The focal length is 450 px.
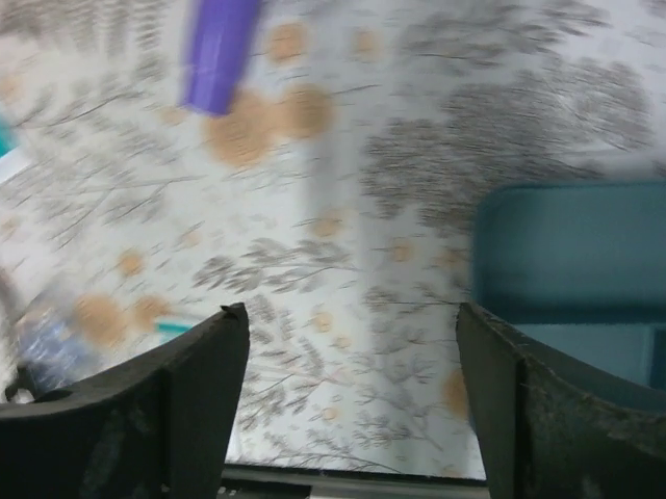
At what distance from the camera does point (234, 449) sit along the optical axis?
329 millimetres

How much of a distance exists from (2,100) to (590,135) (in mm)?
355

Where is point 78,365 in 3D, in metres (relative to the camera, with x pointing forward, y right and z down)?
(0.334, -0.185, 0.085)

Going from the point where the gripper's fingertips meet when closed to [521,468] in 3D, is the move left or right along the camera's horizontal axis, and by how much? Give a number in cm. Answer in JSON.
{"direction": "right", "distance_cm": 3.1}

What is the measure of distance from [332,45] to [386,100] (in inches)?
1.66

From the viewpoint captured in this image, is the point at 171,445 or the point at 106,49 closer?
the point at 171,445

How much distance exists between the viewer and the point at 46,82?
0.940 ft

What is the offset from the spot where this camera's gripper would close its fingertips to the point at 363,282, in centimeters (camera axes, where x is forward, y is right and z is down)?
(13.0, 1.3, 0.0)

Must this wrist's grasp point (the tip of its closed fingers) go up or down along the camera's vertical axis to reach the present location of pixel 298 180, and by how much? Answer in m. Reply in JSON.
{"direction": "up", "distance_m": 0.061}

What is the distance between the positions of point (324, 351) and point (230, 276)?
79 millimetres

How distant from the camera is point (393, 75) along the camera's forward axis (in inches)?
9.71

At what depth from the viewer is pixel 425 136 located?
0.251 meters

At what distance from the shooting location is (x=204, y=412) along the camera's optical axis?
102 millimetres

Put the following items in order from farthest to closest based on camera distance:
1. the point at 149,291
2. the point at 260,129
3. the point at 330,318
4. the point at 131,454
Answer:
the point at 149,291
the point at 330,318
the point at 260,129
the point at 131,454

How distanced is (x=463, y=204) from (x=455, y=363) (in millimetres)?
101

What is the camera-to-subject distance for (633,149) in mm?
232

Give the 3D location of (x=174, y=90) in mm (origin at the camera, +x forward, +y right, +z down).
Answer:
(272, -94, -94)

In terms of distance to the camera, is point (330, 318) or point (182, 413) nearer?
point (182, 413)

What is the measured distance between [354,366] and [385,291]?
56 mm

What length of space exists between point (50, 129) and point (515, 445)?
32.0 cm

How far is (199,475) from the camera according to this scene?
9.9 centimetres

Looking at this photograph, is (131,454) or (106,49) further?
(106,49)

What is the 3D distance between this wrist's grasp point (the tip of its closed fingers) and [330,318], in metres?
0.142

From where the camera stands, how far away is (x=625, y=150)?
233 millimetres

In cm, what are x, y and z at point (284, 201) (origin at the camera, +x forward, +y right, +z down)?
(27.6, -2.9, -2.9)

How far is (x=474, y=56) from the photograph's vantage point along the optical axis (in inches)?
9.30

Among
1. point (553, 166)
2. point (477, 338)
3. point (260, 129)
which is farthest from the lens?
point (260, 129)
